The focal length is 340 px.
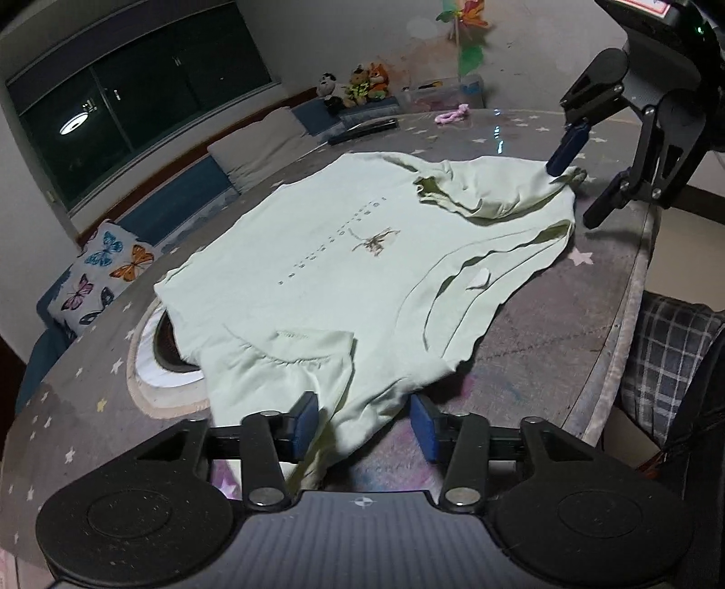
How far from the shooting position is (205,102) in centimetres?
215.9

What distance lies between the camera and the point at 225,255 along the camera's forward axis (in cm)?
41.9

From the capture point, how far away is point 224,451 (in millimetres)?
89

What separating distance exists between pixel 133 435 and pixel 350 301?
22.5cm

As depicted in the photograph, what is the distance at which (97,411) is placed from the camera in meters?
0.279

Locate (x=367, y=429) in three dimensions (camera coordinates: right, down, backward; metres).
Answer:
(0.000, 0.054, -0.156)

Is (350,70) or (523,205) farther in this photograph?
(350,70)

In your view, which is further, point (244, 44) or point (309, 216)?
point (244, 44)

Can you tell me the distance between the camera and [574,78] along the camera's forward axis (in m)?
1.050

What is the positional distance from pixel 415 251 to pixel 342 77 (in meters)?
2.412

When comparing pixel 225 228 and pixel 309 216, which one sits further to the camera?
pixel 225 228

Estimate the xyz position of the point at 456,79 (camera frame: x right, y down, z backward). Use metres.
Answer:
(0.487, -1.295, -1.446)

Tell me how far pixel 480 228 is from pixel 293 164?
55.9 centimetres

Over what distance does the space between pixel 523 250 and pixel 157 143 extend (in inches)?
108.68

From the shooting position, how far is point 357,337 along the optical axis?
0.724 feet

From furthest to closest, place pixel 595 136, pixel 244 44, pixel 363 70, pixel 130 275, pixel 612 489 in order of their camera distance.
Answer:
pixel 244 44
pixel 363 70
pixel 130 275
pixel 595 136
pixel 612 489

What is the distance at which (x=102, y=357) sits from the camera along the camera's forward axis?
0.368m

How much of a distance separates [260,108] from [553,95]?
2271mm

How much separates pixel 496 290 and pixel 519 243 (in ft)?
0.176

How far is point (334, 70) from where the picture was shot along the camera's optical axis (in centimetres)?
196.9

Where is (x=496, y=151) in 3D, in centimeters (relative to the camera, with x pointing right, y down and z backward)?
(17.3, -22.3, -38.6)

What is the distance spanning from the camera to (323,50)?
1863mm

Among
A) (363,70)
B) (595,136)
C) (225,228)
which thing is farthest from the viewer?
(363,70)
